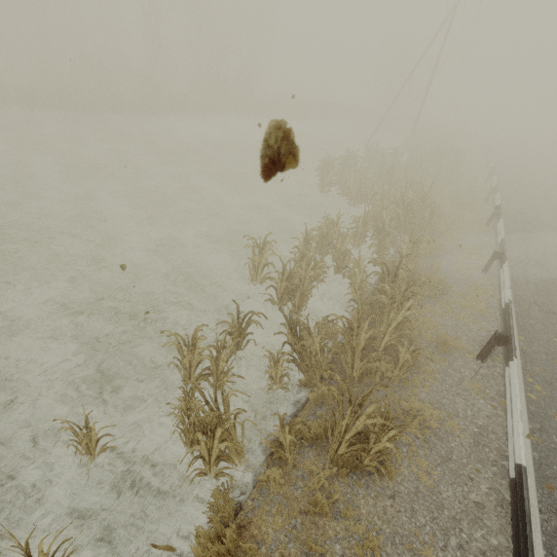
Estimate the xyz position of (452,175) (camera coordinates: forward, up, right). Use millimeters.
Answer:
(18054, 5905, 9890)

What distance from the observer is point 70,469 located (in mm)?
4946

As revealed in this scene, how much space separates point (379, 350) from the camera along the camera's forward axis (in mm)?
7477

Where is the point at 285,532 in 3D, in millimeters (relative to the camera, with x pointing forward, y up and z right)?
(4374, -3480, 89)

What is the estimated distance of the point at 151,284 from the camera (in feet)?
29.6

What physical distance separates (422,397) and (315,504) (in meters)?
3.19

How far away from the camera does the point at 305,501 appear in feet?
15.4

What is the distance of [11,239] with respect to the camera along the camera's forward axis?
31.5ft

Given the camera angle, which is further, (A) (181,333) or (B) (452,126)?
(B) (452,126)

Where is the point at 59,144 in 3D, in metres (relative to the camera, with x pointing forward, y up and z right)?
(17.58, 7.85, -12.81)

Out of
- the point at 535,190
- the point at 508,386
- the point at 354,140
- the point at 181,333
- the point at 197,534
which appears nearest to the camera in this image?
the point at 197,534

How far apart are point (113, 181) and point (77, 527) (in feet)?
46.0

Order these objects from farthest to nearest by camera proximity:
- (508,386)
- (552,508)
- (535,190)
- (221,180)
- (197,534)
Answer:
(535,190) → (221,180) → (508,386) → (552,508) → (197,534)

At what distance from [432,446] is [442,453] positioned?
169mm

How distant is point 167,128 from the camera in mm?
24564

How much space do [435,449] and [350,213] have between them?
467 inches

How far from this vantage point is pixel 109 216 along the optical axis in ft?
38.9

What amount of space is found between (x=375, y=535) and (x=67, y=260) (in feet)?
32.9

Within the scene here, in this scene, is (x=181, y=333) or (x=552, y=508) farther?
(x=181, y=333)

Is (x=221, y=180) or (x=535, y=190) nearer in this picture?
(x=221, y=180)
